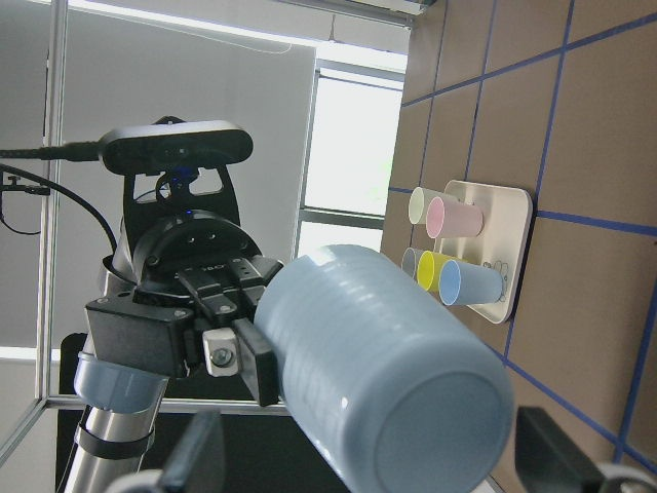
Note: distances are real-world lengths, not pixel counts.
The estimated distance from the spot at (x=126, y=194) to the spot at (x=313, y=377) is 19.0 cm.
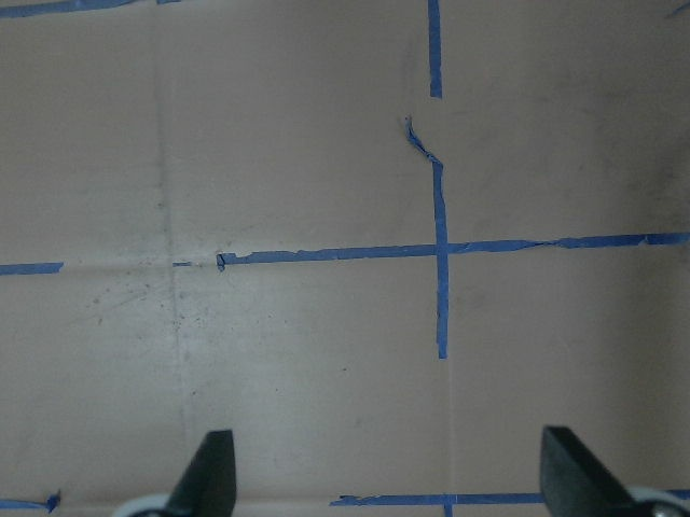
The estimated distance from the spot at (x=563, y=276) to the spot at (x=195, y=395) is 36.0 cm.
